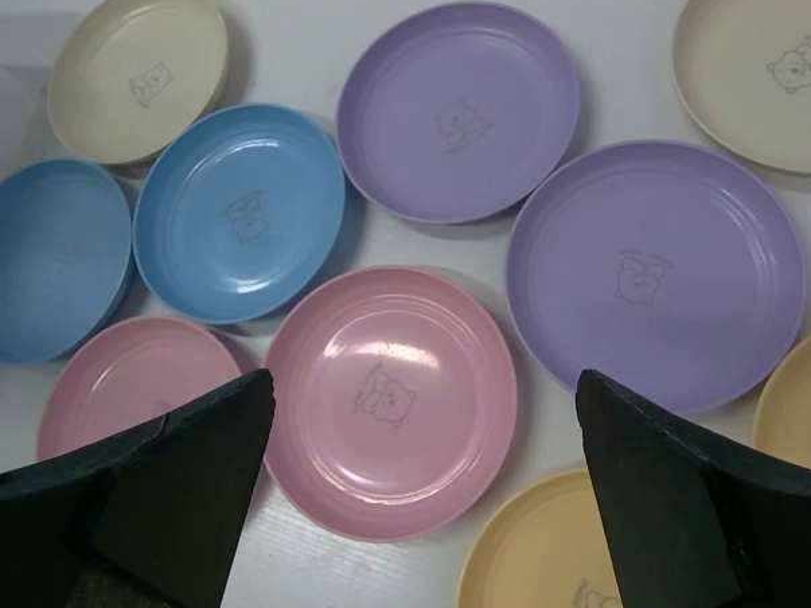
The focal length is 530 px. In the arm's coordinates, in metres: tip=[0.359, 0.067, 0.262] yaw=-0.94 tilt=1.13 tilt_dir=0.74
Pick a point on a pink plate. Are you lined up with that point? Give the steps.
Pink plate: at (390, 398)
Going straight down, the gripper lands at: (508, 419)
Error right in the picture ≈ -0.091 m
Error up in the picture ≈ 0.017 m
Picture right, in the arm's axes = (cos(yaw), sin(yaw)) = (cos(-0.94), sin(-0.94)) = (0.590, -0.808)
Picture up, in the arm's axes = (-sin(yaw), cos(yaw)) = (0.808, 0.590)
Move = error right × picture right + error up × picture up = -0.091 × (0.590, -0.808) + 0.017 × (0.808, 0.590) = (-0.040, 0.084) m
Target = tip + move = (0.359, 0.067) + (-0.040, 0.084) = (0.319, 0.151) m
Length of the move = √((-0.040)² + 0.084²) = 0.093 m
Lined up (within 0.02 m)? 0.093 ≥ 0.02, so no
